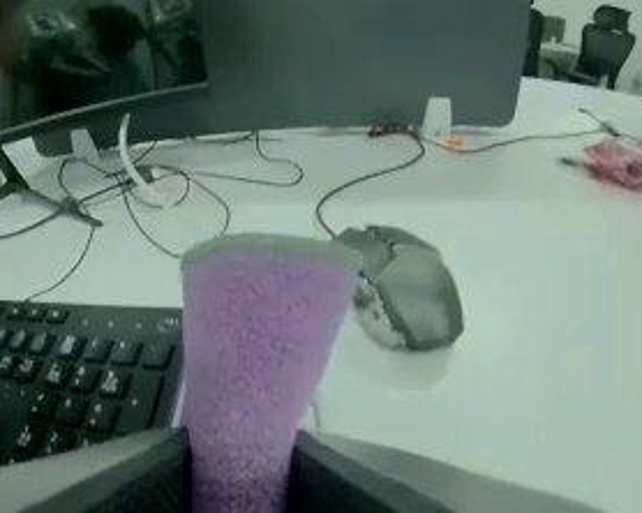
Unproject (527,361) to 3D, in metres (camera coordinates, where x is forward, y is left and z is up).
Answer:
(0.206, -0.130, -0.064)

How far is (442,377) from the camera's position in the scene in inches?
7.78

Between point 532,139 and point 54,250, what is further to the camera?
point 532,139

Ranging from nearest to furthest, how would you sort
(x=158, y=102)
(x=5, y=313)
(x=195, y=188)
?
(x=5, y=313) < (x=158, y=102) < (x=195, y=188)

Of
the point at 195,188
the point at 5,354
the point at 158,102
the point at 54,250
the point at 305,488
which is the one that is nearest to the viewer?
the point at 305,488

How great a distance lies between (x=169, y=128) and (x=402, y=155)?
354 mm

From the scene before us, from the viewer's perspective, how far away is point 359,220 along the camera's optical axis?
332 mm

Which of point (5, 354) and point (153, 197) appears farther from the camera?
point (153, 197)

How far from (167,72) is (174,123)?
18.9 centimetres

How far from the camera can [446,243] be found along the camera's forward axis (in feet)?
0.994

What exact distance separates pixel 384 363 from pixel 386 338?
0.015 m

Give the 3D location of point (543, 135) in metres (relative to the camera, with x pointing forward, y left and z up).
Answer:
(0.542, -0.377, 0.197)

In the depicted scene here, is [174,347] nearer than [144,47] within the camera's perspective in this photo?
Yes

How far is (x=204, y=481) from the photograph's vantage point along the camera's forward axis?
8.5cm

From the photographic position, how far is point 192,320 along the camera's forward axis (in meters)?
0.099

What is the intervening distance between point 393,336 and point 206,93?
1.031ft

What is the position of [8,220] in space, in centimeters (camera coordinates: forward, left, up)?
(33.9, 40.4, 4.9)

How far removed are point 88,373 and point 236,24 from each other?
0.454 m

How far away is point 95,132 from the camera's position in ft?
1.590

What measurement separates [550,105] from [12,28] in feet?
3.114

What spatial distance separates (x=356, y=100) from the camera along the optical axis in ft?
1.602

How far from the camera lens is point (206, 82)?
0.339 m

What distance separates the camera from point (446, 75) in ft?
1.528
